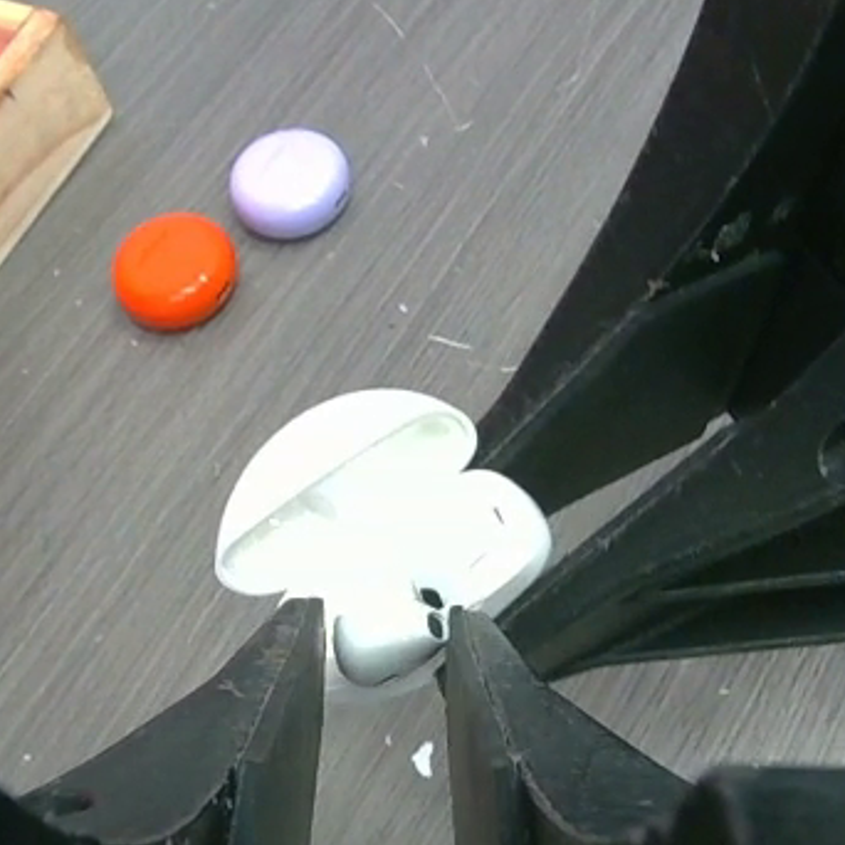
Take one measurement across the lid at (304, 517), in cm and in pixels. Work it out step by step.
Real size ≈ 4.4 cm
Edges: (233, 590), (423, 395)
Size in the image = √((423 - 233)² + (590 - 395)²) = 272 px
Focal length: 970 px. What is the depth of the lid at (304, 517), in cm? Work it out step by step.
Distance = focal length × real size / size in the image = 970 × 4.4 / 272 = 15.7 cm
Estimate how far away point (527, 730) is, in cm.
9.4
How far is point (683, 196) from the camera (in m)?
0.141
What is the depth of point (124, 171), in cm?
42.7
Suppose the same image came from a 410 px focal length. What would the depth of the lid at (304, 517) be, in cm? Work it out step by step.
Distance = focal length × real size / size in the image = 410 × 4.4 / 272 = 6.6 cm
